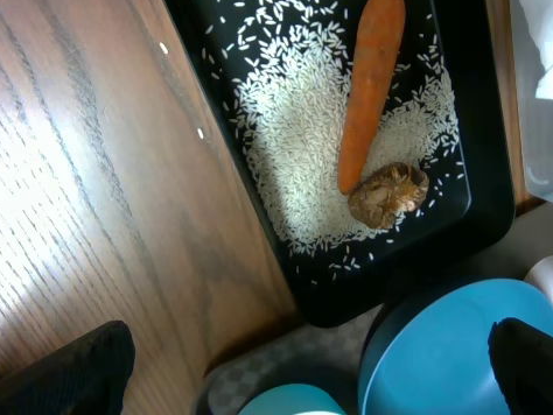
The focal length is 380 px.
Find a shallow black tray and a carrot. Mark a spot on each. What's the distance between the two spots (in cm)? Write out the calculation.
Shallow black tray: at (464, 224), depth ≈ 32.9 cm
Carrot: at (384, 14), depth ≈ 23.4 cm
Difference in the image plane ≈ 16.1 cm
Depth difference = 32.9 − 23.4 = 9.5 cm
Total distance = √(difference in the image plane² + depth difference²) = √(16.1² + 9.5²) = 18.7 cm
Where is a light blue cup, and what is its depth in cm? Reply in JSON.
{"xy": [299, 396], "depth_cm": 30.3}
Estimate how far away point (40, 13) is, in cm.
20.4
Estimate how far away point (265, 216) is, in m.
0.271
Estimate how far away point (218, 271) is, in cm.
28.1
